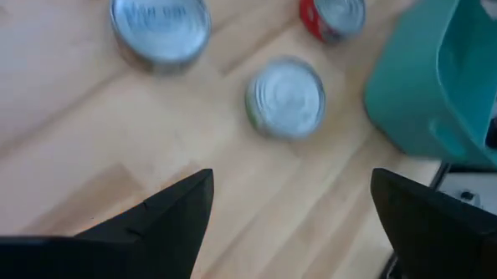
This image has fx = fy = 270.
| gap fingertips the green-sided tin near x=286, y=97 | 18 cm |
